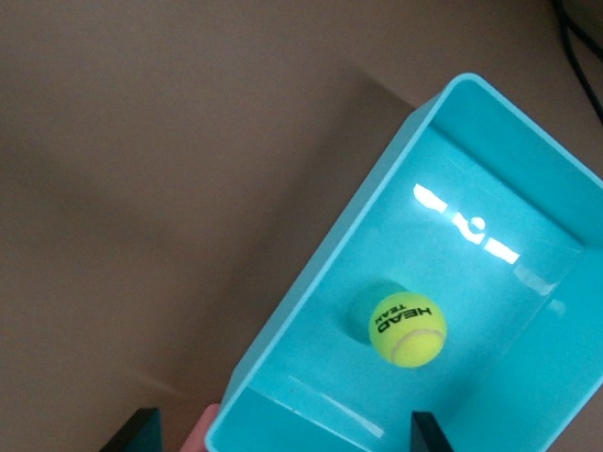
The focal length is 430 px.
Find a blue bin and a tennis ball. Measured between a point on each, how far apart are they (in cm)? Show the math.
Blue bin: pixel (326, 258), depth: about 29.6 cm
Tennis ball: pixel (407, 328), depth: about 34.5 cm
Difference across the image: about 8.7 cm
Depth difference = 34.5 - 29.6 = 4.9 cm
Total distance = sqrt(difference across the image^2 + depth difference^2) = sqrt(8.7^2 + 4.9^2) = 10.0 cm
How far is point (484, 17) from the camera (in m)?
0.356
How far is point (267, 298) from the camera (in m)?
0.390
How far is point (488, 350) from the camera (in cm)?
42.8
